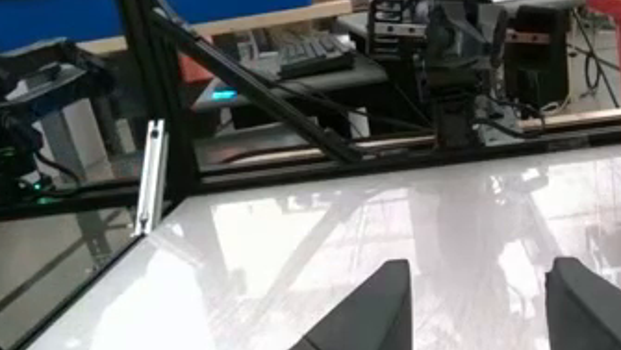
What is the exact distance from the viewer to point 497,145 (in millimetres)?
719

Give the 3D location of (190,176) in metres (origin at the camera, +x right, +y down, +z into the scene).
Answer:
(-0.152, 0.003, 0.823)

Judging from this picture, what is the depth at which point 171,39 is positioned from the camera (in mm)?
776

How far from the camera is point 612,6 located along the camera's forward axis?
0.429m

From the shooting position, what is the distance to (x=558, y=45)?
62.1 centimetres

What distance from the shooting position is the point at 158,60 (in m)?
0.774

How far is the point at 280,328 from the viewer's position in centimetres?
46.8

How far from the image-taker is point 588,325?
78mm

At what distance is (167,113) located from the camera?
0.794 m

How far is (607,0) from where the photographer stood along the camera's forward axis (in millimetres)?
446

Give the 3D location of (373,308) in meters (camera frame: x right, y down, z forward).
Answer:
(0.009, 0.019, 0.083)
